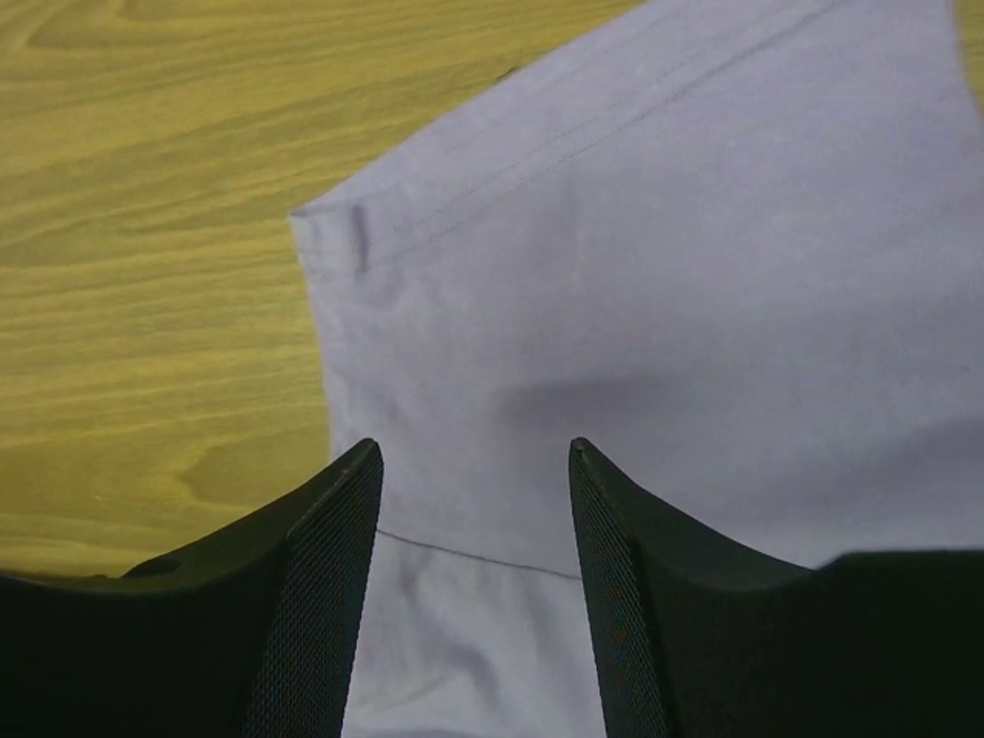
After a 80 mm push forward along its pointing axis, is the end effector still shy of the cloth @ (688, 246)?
No

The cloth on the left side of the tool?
No

